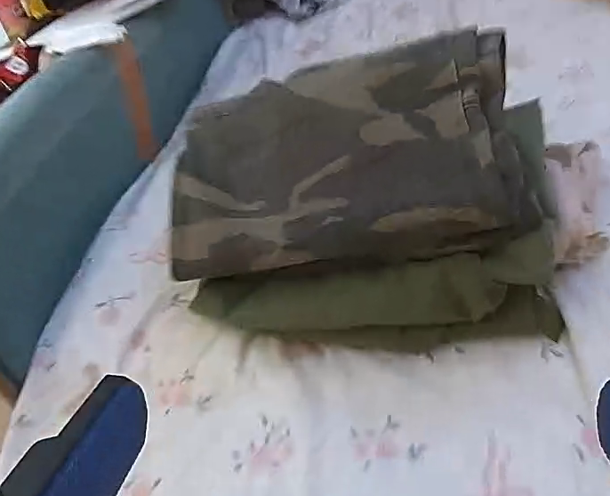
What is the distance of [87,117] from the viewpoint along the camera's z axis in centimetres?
64.0

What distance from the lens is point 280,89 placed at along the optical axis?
46.0cm

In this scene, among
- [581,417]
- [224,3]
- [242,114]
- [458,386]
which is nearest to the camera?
[581,417]

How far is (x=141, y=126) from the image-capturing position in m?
0.764

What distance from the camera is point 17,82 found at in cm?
77.7

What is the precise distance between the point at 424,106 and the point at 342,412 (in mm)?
235

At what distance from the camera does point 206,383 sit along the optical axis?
453mm

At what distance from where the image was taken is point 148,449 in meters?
0.424

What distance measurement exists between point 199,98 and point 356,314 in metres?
0.645

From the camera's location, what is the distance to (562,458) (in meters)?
0.307

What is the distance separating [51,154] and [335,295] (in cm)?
38.3

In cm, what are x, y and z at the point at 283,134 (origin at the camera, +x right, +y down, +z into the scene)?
(-1.8, -9.0, 43.1)

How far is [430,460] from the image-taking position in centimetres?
34.6

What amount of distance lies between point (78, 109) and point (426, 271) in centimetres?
48.0

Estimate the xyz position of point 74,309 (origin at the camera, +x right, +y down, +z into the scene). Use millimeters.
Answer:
(-242, 65, 536)

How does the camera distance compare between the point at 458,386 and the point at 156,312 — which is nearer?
the point at 458,386

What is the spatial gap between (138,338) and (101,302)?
70 millimetres

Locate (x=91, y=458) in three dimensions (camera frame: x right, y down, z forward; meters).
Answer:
(-0.041, 0.039, 0.093)

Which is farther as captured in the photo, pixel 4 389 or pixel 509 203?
pixel 4 389

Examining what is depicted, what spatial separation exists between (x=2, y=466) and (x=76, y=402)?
10.0 centimetres

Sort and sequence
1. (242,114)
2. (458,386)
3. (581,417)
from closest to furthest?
(581,417), (458,386), (242,114)

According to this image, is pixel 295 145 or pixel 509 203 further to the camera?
pixel 295 145

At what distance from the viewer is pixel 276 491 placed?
36.6 cm
